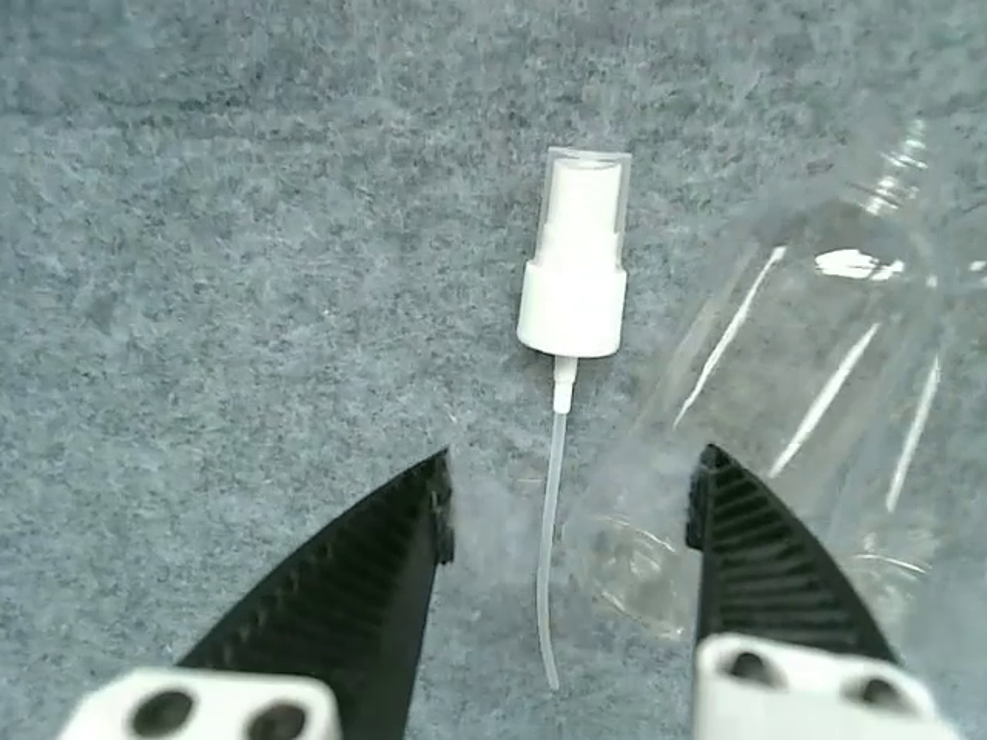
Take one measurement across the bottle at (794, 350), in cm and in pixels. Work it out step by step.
True size ≈ 14.0 cm
Edges: (636, 615), (926, 131)
Size in the image = √((926 - 636)² + (615 - 131)²) = 564 px
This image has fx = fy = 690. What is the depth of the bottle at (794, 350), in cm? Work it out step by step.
Depth = focal length × true size / size in the image = 690 × 14.0 / 564 = 17.1 cm
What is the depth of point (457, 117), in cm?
14.8
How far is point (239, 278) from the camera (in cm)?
16.2
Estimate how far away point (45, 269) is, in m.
0.164
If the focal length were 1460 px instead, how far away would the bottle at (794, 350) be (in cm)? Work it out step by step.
Depth = focal length × true size / size in the image = 1460 × 14.0 / 564 = 36.2 cm
